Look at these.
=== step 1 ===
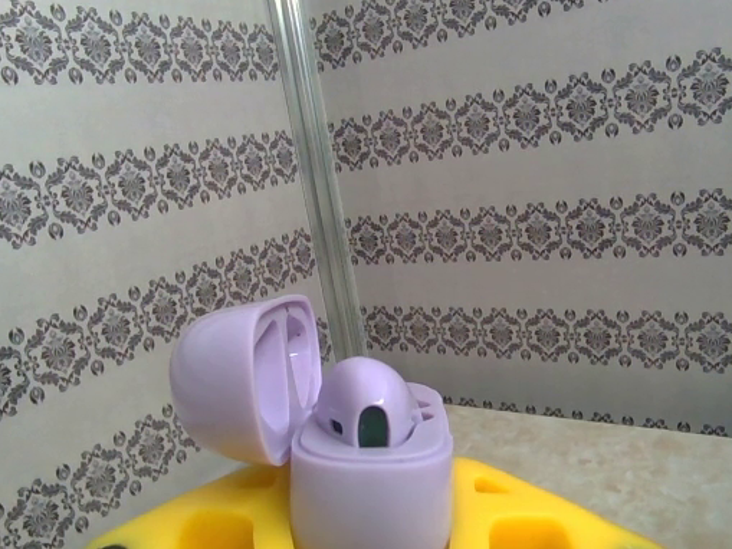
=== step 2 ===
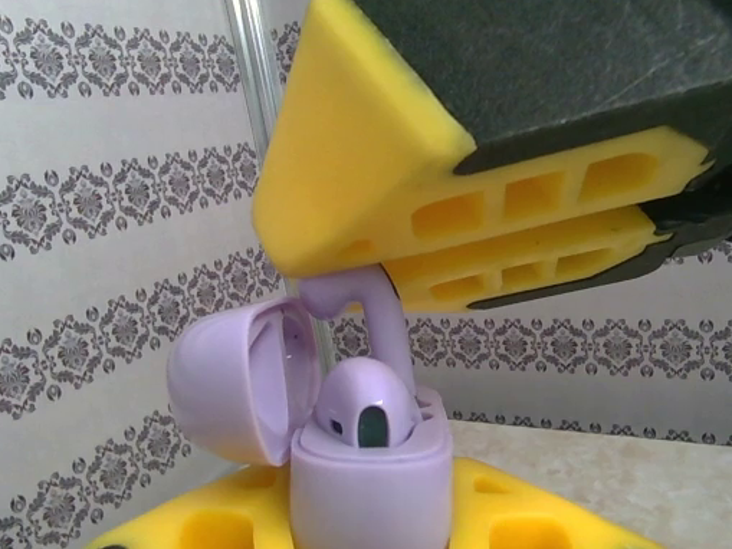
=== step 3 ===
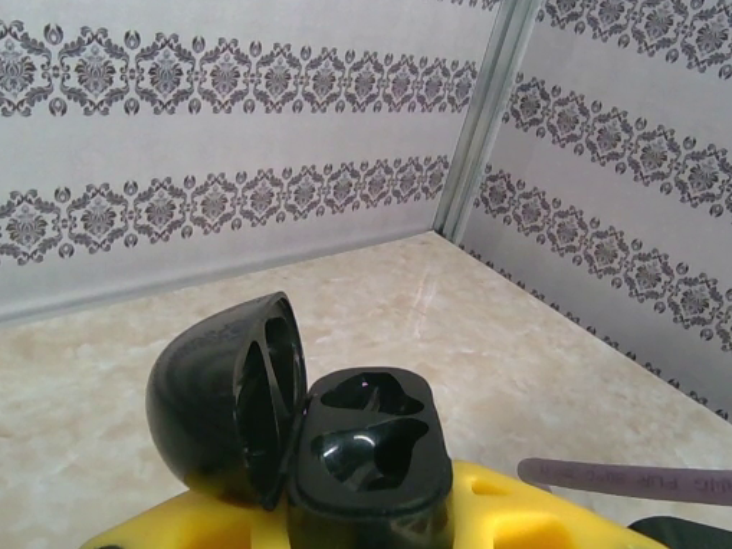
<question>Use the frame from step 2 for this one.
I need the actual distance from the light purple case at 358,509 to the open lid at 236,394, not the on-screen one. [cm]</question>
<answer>around 1.9 cm</answer>
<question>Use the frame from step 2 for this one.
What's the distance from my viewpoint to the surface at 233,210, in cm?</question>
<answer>around 72.9 cm</answer>
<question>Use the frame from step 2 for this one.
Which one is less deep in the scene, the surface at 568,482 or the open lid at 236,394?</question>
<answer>the open lid at 236,394</answer>
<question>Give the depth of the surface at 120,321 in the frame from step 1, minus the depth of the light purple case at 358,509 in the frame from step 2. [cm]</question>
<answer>50.0 cm</answer>
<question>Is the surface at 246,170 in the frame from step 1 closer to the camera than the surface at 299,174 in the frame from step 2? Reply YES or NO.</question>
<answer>NO</answer>
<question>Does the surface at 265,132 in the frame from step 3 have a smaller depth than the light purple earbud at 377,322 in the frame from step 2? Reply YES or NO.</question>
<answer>NO</answer>
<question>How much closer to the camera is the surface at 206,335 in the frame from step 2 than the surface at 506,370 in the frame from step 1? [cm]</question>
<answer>67.2 cm</answer>
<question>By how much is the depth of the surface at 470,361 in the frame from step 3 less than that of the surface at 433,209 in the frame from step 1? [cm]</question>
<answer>15.2 cm</answer>
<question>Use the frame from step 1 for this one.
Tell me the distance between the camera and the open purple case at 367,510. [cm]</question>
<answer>around 6.7 cm</answer>
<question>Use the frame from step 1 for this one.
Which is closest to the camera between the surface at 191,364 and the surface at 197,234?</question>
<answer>the surface at 191,364</answer>
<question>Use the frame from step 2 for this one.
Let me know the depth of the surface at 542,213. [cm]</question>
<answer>around 7.9 cm</answer>
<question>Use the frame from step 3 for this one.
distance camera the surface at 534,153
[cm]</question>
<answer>around 77.1 cm</answer>
